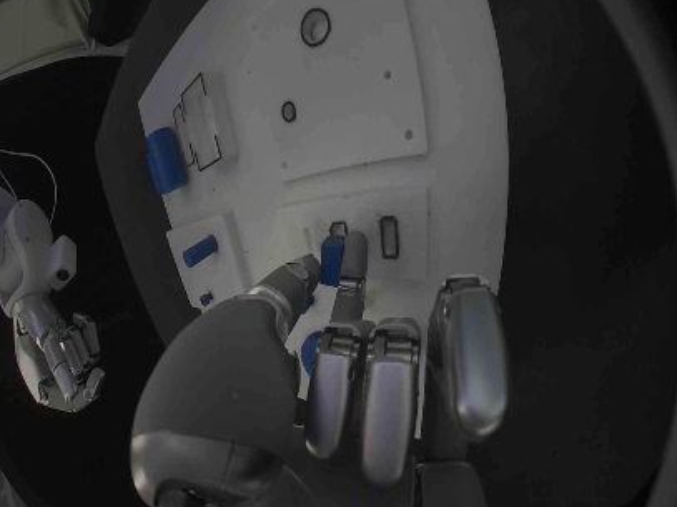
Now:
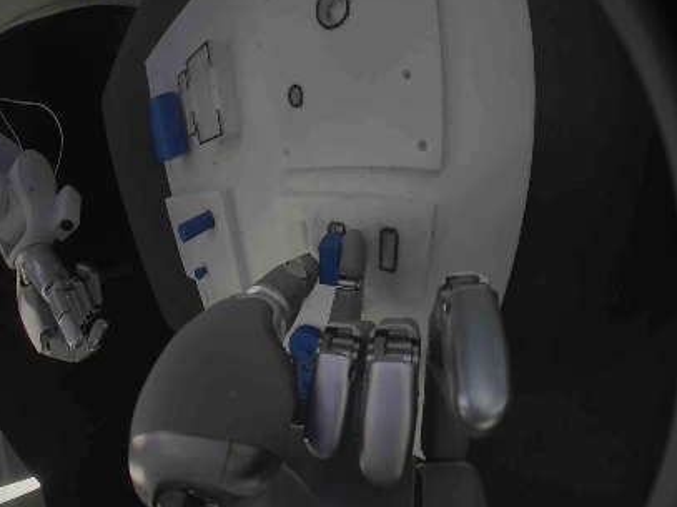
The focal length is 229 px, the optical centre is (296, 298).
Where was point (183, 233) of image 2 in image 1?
[189, 258]
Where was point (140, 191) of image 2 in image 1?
[139, 231]
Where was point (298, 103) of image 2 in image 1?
[292, 118]
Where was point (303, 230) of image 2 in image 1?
[306, 236]
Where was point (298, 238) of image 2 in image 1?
[302, 245]
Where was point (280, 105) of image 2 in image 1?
[274, 122]
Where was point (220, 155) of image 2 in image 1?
[219, 180]
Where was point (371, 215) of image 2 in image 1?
[370, 208]
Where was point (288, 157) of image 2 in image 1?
[286, 169]
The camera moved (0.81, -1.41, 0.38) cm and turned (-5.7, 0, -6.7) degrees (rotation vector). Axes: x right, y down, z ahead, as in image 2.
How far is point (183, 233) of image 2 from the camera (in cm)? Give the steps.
In image 1: (189, 258)
Lens distortion: too large to triangulate
Depth ≈ 19.8 cm
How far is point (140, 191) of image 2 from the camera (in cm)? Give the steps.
In image 1: (139, 231)
Lens distortion: too large to triangulate
Depth ≈ 35.7 cm
